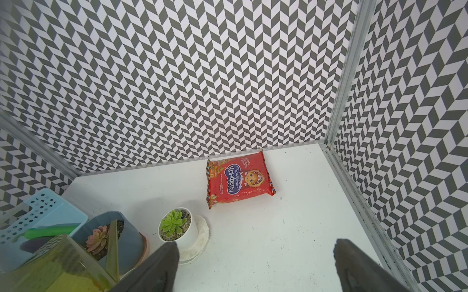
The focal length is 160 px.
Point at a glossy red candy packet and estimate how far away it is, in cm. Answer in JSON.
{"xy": [239, 181], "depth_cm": 57.9}
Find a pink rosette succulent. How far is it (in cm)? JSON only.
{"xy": [97, 237], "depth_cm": 41.8}
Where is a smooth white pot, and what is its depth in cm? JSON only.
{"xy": [189, 232], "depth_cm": 43.7}
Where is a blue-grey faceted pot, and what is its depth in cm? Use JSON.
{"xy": [129, 240], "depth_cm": 42.7}
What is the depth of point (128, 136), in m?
0.654
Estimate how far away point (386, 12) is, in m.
0.387
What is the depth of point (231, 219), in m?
0.533
